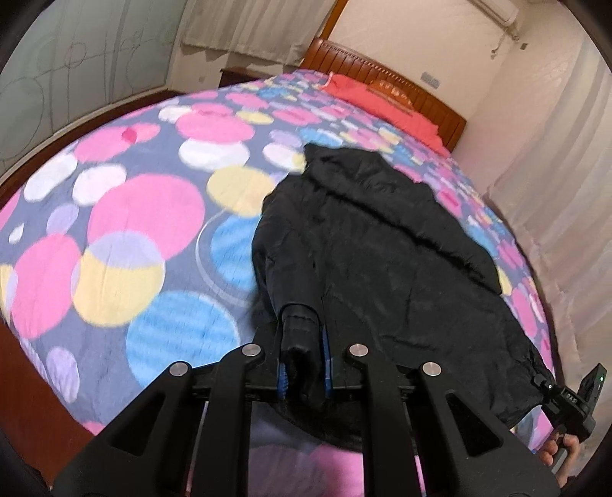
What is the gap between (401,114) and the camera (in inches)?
50.12

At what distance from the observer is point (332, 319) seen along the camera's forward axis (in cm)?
10.2

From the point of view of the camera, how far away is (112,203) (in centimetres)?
20.6

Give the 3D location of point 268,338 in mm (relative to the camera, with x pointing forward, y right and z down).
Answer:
(92, -16, 37)

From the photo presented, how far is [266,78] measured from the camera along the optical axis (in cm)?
141.0

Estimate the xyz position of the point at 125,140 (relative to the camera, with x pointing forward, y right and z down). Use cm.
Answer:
(27.8, -30.5, -18.0)

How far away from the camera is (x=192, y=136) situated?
349mm

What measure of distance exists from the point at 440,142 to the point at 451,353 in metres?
1.599

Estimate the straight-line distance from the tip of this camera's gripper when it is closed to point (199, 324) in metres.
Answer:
0.105

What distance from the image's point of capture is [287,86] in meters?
0.945

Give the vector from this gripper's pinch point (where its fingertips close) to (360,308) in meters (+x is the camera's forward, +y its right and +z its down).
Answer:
(0.115, 0.058, 0.031)

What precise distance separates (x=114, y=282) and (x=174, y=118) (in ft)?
1.230

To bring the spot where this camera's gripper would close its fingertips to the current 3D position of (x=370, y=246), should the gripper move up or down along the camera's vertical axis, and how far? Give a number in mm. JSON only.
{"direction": "up", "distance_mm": 37}

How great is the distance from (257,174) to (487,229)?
0.857m

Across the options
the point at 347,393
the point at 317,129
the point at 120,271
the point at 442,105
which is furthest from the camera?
the point at 442,105

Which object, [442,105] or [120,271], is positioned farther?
[442,105]

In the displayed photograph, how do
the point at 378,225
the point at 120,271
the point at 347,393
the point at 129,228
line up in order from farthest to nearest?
the point at 378,225
the point at 129,228
the point at 120,271
the point at 347,393

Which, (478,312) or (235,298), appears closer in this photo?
(235,298)

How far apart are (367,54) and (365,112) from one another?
30.30 inches

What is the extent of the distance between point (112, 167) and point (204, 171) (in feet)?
0.484

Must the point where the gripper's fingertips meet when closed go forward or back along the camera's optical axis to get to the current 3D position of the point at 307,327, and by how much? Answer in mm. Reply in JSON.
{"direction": "back", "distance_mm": 33}

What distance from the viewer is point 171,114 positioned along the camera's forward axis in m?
0.377

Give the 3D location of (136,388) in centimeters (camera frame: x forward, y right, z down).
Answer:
(11.7, -12.6, 10.5)

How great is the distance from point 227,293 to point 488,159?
67.34 inches

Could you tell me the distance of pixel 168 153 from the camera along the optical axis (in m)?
0.298

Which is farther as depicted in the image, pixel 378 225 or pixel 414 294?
pixel 378 225

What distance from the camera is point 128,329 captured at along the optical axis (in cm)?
14.3
